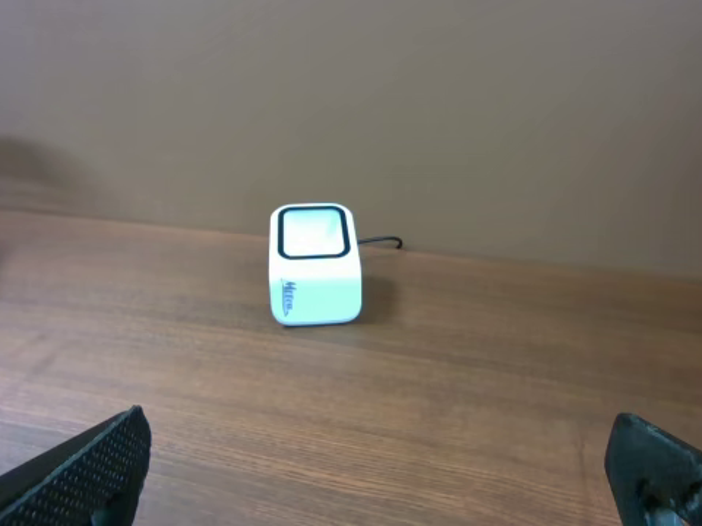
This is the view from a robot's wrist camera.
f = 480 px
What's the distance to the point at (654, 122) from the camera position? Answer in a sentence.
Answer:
The estimated depth of the point at (654, 122) from the camera is 504mm.
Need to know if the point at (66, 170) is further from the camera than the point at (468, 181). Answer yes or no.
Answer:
Yes
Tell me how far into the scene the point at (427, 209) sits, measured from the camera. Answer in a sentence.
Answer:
The range from the camera to the point at (427, 209) is 619mm.
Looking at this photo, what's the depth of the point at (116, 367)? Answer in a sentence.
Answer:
The z-distance from the camera to the point at (116, 367) is 426mm.
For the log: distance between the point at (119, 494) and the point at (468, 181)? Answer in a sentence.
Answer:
The distance from the point at (119, 494) to the point at (468, 181) is 556mm.
